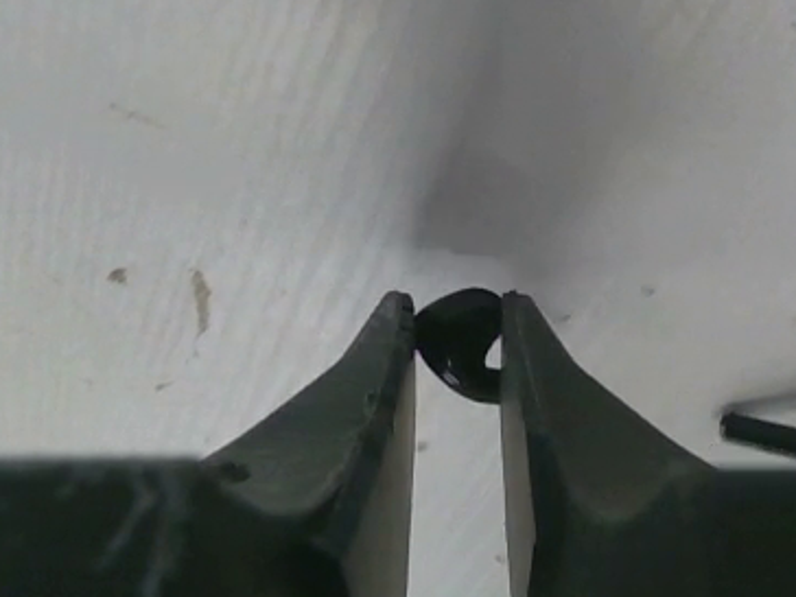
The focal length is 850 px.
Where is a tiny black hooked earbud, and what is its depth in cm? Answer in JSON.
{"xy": [458, 326], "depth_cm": 14.4}
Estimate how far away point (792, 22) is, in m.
0.13
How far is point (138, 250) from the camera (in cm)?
16.0
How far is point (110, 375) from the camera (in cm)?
17.9
